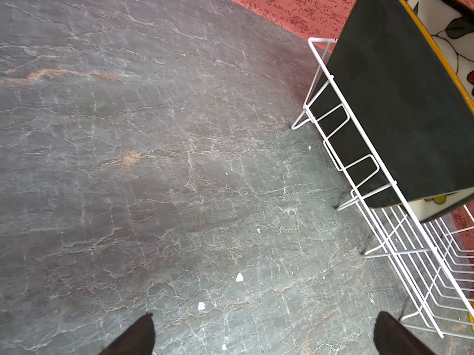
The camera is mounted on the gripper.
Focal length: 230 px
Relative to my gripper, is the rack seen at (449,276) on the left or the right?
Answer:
right
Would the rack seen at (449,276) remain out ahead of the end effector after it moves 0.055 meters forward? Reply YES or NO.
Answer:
YES.
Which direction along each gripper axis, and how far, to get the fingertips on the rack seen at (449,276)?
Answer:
0.217 meters right, 0.107 meters down and 0.132 meters forward.
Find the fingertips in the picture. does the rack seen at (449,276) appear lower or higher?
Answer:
Higher.
